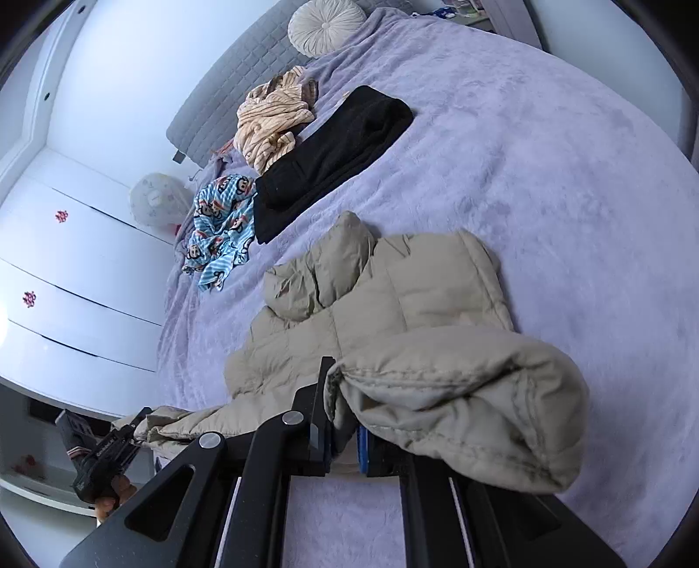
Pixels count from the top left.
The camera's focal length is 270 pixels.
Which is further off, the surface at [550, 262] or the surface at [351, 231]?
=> the surface at [351, 231]
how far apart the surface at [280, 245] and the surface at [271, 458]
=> 59.7 centimeters
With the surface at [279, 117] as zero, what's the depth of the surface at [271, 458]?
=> -72.5 centimeters
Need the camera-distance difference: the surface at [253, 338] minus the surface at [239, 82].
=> -54.1 centimeters
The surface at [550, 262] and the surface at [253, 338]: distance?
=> 52.1 centimeters
